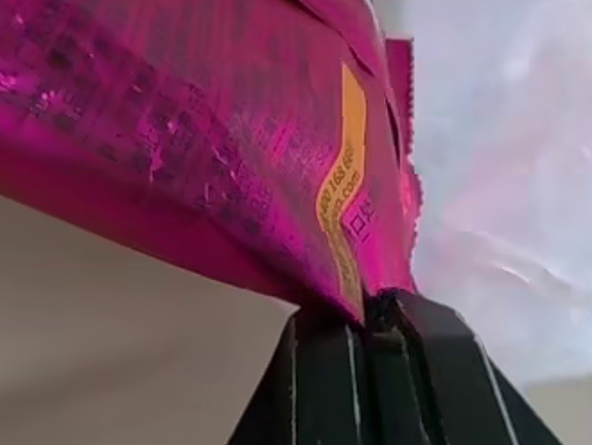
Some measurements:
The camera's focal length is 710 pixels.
camera-to-point x=487, y=438 distance (cm): 6.3
point x=155, y=180 z distance from camera (cm): 6.8
point x=155, y=180 to point x=149, y=81 straight line (cm): 1.0
point x=413, y=418 z-depth (cm): 6.5
estimated depth of point x=454, y=393 (cm): 6.6
point x=255, y=212 z distance from camera (cm): 7.5
